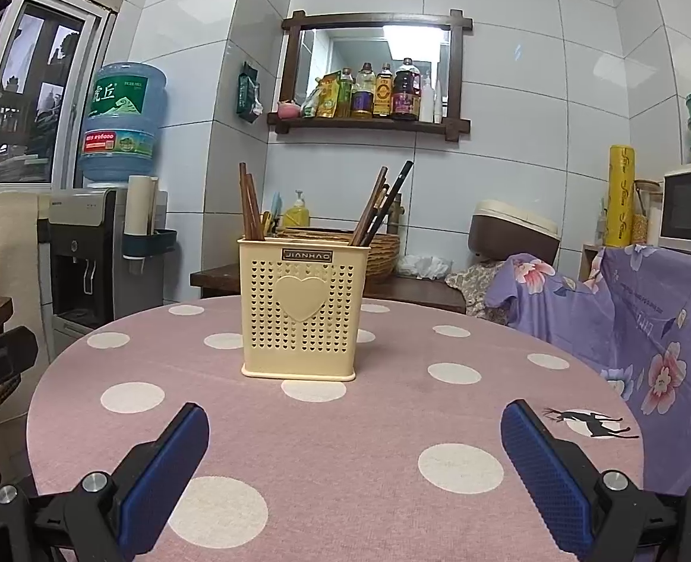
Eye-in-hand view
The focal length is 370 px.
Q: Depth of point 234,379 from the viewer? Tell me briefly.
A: The depth of point 234,379 is 0.391 meters.
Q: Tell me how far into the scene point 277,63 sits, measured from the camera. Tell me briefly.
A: In this image, the depth of point 277,63 is roughly 1.343 meters.
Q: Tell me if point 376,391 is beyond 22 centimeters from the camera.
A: Yes
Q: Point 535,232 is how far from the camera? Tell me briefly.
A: The estimated depth of point 535,232 from the camera is 1.005 meters.
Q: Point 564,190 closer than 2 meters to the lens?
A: Yes
